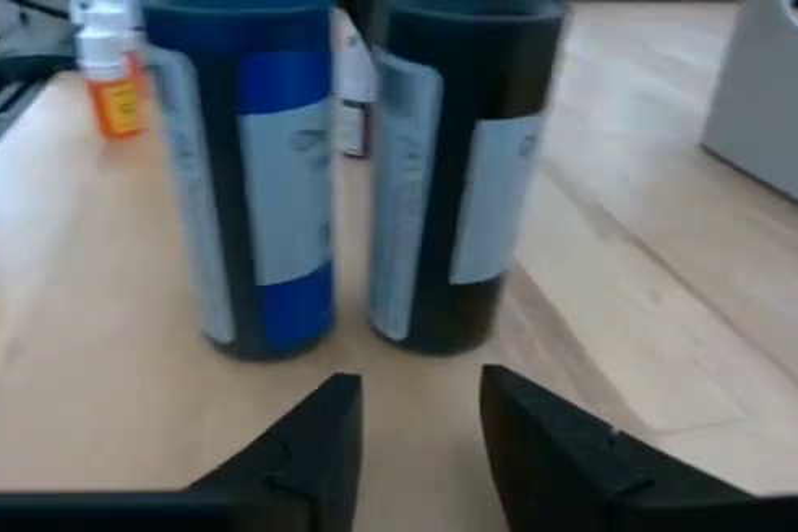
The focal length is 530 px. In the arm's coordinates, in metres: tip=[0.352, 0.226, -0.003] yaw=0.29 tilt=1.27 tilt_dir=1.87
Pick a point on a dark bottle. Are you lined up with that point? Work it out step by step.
Dark bottle: at (459, 179)
Going straight down, the gripper lands at: (421, 415)
Error right in the image ≈ 0.006 m
Error up in the image ≈ 0.015 m
Image right, in the arm's axes = (cos(yaw), sin(yaw)) = (cos(0.29), sin(0.29)) = (0.958, 0.286)
Image up, in the arm's axes = (-sin(yaw), cos(yaw)) = (-0.286, 0.958)
Move = error right × image right + error up × image up = 0.006 × (0.958, 0.286) + 0.015 × (-0.286, 0.958) = (0.001, 0.016) m
Target = tip + move = (0.352, 0.226) + (0.001, 0.016) = (0.353, 0.242) m
Distance to move = √(0.001² + 0.016²) = 0.016 m
Lined up (within 0.02 m)? 0.016 < 0.02, so yes
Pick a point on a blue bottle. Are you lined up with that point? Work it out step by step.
Blue bottle: at (255, 179)
Going straight down, the gripper lands at: (421, 415)
Error right in the image ≈ -0.032 m
Error up in the image ≈ 0.016 m
Image right, in the arm's axes = (cos(yaw), sin(yaw)) = (cos(0.29), sin(0.29)) = (0.958, 0.286)
Image up, in the arm's axes = (-sin(yaw), cos(yaw)) = (-0.286, 0.958)
Move = error right × image right + error up × image up = -0.032 × (0.958, 0.286) + 0.016 × (-0.286, 0.958) = (-0.035, 0.006) m
Target = tip + move = (0.352, 0.226) + (-0.035, 0.006) = (0.317, 0.232) m
Distance to move = √((-0.035)² + 0.006²) = 0.036 m
Lined up (within 0.02 m)? 0.036 ≥ 0.02, so no
